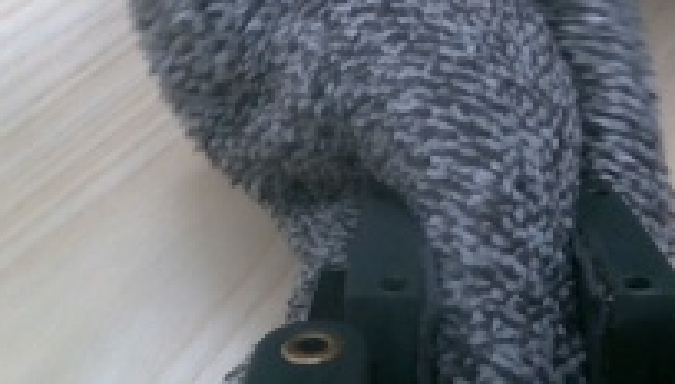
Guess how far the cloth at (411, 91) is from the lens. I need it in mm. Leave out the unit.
84
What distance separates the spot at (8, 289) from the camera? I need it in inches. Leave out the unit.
6.0
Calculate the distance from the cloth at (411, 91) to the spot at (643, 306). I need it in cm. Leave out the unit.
3.5
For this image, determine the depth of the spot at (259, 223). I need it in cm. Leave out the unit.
16.2
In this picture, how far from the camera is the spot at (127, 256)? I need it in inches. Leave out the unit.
6.2
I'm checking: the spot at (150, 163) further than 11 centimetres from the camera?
yes
